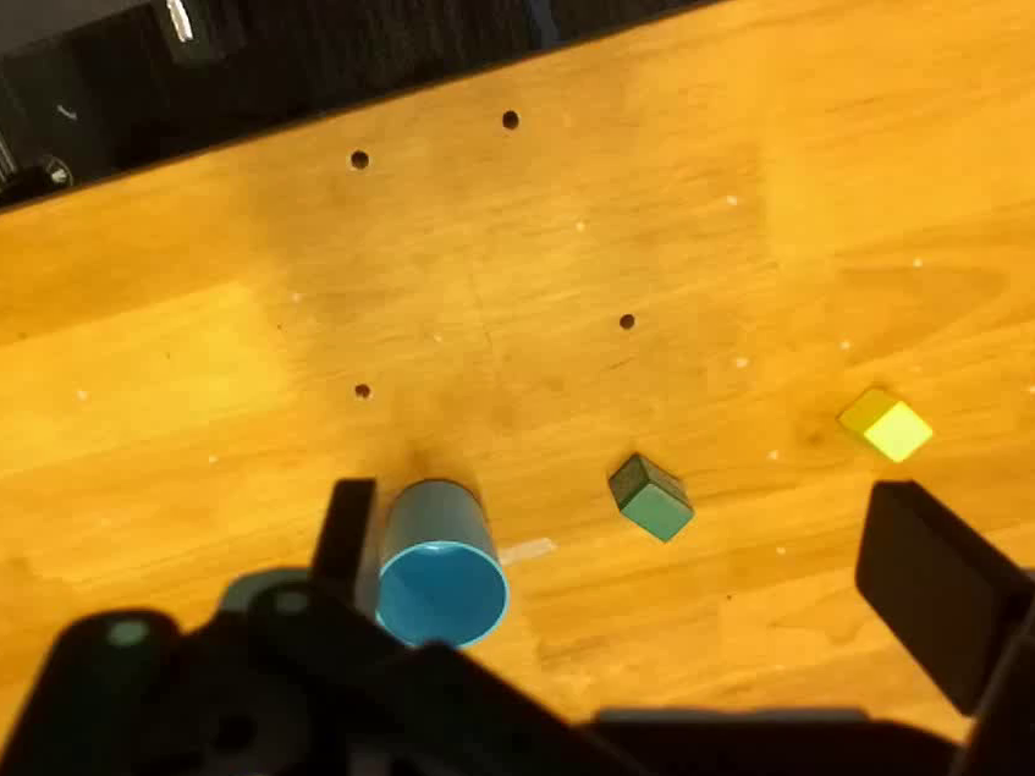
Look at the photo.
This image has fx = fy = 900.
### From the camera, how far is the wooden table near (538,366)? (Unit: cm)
Approx. 53.5 cm

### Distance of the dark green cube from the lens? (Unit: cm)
Approx. 53.8 cm

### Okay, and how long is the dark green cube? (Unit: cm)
Approx. 5.5 cm

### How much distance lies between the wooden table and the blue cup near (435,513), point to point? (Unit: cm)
Approx. 10.7 cm

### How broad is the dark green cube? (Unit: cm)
Approx. 3.9 cm

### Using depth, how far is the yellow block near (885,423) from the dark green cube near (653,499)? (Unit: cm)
Approx. 14.6 cm

